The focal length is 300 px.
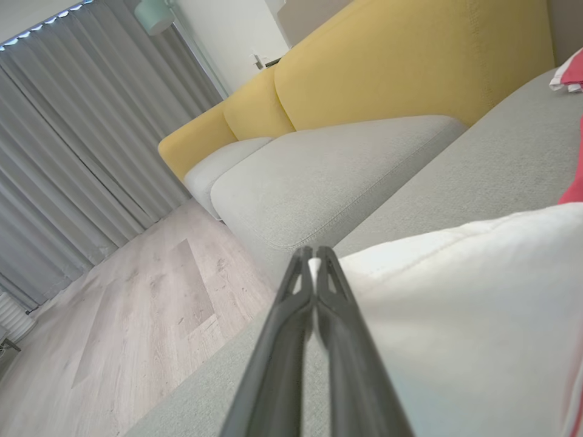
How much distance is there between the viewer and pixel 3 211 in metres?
2.783

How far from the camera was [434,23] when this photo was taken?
2.156 feet

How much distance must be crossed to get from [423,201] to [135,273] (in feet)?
7.237

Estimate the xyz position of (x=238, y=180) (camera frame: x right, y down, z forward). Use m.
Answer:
(-0.197, -0.142, 1.140)

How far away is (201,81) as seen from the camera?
127.23 inches

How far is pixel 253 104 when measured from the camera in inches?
72.34

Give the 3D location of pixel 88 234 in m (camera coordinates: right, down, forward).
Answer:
(-2.032, 0.164, 3.076)

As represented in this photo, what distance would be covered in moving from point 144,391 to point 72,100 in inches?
114.90

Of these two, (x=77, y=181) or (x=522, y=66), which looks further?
(x=77, y=181)

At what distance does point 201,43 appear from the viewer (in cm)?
280.8

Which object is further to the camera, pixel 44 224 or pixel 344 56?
pixel 44 224

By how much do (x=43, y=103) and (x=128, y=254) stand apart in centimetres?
155.4

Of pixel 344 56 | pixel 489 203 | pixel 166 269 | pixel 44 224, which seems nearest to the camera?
pixel 489 203

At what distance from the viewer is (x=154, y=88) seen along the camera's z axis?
10.108 ft

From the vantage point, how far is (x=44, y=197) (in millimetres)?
2889

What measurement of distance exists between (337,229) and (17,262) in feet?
11.713

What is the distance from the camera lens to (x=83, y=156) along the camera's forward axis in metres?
2.955

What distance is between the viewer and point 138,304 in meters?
1.653

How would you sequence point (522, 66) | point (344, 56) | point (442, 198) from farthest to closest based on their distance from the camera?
point (344, 56)
point (522, 66)
point (442, 198)

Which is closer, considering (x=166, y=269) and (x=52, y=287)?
(x=166, y=269)

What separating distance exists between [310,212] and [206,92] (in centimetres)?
312.2

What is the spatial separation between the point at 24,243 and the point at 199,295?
2.606 metres

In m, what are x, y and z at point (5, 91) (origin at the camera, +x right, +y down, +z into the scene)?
(-2.476, -1.102, 2.643)
